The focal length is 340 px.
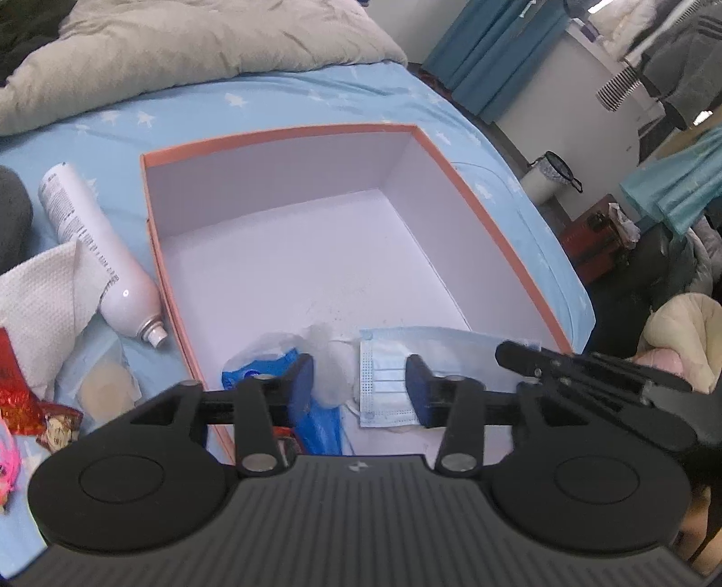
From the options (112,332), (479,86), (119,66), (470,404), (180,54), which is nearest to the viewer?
(470,404)

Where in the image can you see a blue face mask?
[393,375]

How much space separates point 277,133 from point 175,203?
114 millimetres

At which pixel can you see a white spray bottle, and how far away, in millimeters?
(95,244), 225 millimeters

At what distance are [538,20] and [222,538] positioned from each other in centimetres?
221.6

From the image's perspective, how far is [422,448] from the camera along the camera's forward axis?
0.304 m

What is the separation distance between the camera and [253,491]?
0.165 ft

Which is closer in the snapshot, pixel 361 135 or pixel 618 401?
pixel 618 401

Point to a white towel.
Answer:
(41, 289)

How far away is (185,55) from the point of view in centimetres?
35.4

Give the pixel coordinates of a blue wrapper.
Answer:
(271, 366)

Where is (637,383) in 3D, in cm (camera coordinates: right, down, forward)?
(17.7, 6.3, 15.4)

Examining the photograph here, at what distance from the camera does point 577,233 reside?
135.9cm

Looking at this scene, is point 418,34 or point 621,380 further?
point 418,34

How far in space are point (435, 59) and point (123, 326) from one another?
2.370 meters

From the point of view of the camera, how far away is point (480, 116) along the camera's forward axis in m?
1.930

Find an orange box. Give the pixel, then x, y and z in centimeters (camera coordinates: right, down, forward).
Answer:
[280, 136], at (-7.4, -13.6, 28.5)

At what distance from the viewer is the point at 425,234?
41.7cm

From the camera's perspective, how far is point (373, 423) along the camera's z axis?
0.287 meters

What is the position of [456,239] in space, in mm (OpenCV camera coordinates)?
(111, -50, 378)

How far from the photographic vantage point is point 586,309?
1.859 feet

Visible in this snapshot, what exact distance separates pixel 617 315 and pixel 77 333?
5.335 feet
